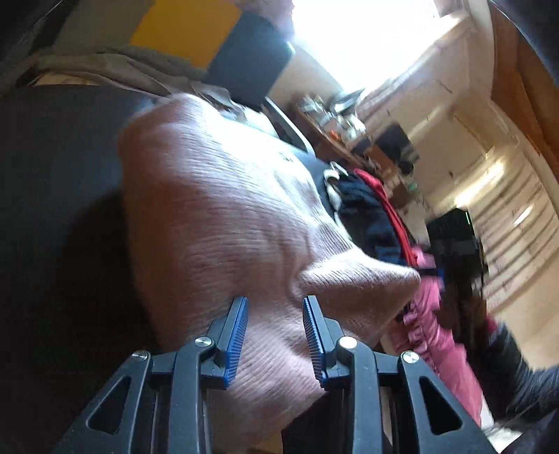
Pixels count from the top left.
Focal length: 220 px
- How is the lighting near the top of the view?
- There is a very bright, washed-out white area near the top, toward the right.
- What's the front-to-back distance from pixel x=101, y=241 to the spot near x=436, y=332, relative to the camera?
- Around 65.6 centimeters.
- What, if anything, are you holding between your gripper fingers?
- Nothing clearly gripped; pale fabric is just beyond them.
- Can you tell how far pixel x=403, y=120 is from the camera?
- Around 193.7 centimeters.
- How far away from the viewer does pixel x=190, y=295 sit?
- Around 10.9 centimeters.
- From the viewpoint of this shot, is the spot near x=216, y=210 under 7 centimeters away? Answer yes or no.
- No.
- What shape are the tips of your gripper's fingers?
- They are flat and narrow, with slanted, tapered ends.
